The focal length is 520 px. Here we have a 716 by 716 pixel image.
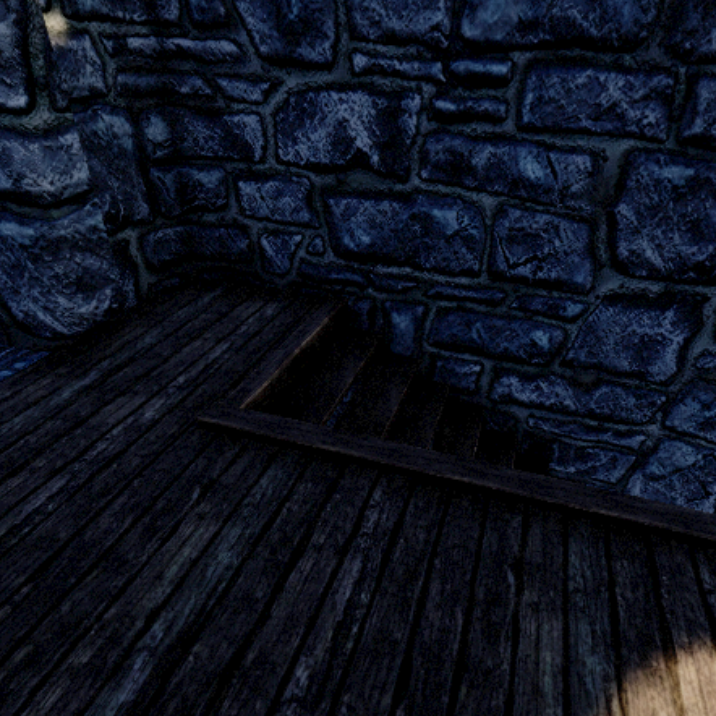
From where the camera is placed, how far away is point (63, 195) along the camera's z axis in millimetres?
3246

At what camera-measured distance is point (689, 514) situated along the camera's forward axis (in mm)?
2339

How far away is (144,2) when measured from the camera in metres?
3.83

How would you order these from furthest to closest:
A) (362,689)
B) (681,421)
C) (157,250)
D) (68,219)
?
(157,250), (681,421), (68,219), (362,689)

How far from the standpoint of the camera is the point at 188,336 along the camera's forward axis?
154 inches

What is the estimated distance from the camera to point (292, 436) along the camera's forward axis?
9.21ft

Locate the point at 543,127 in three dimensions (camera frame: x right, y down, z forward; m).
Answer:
(1.24, -1.52, 3.47)

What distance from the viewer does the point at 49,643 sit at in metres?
1.85

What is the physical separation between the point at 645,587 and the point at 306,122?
3.68m

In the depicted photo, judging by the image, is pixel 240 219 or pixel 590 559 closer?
pixel 590 559

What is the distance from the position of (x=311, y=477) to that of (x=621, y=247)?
8.92 ft

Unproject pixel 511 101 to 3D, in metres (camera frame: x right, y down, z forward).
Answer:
(1.02, -1.68, 3.47)

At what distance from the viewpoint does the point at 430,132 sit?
3.73 m

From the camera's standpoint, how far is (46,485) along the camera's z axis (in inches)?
100

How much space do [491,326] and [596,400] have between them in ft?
3.57

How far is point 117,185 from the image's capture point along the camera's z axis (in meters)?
3.97

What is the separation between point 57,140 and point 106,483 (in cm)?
199

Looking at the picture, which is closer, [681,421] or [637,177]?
[637,177]

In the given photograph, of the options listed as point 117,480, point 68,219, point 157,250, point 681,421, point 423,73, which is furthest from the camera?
point 157,250

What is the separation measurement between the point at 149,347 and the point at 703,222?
388cm

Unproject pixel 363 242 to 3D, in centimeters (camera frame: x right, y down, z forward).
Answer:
(6, -92, 426)

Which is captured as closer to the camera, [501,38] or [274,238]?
[501,38]

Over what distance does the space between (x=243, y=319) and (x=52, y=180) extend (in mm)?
1507
